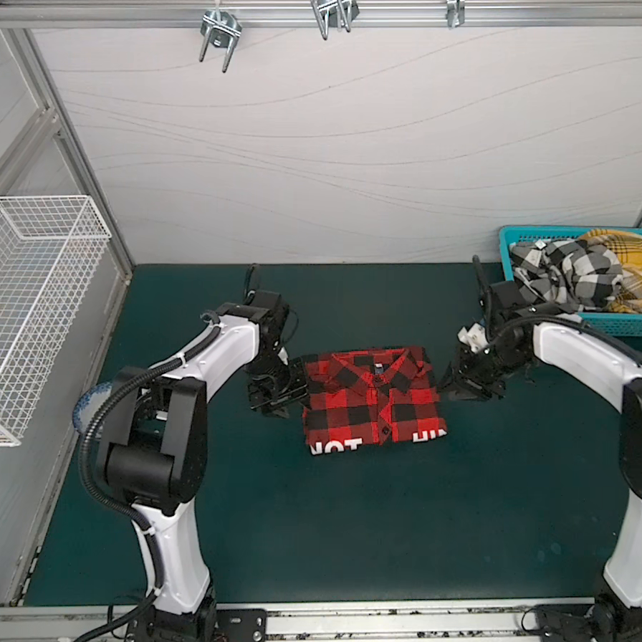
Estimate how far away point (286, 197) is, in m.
1.126
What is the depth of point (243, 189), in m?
1.095
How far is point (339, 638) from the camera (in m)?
0.763
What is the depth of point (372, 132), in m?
1.015
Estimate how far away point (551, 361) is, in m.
0.682
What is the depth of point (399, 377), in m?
1.004
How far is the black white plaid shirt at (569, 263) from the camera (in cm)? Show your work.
Real span: about 11.8 cm
Endpoints: (553, 286), (585, 240)
Apparent span = sqrt((585 - 553)^2 + (286 - 240)^2) = 56 px
Focal length: about 520 px
Distance from the camera = focal length * real span / apparent span = 520 * 11.8 / 56 = 109.6 cm
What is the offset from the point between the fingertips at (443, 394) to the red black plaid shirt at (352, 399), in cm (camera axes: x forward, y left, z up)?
2.3, 16.4, -1.3
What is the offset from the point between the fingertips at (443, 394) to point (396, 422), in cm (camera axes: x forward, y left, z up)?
-0.2, 8.4, -4.9
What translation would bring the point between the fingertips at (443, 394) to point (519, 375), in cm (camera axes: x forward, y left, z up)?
-13.2, -9.3, 4.9
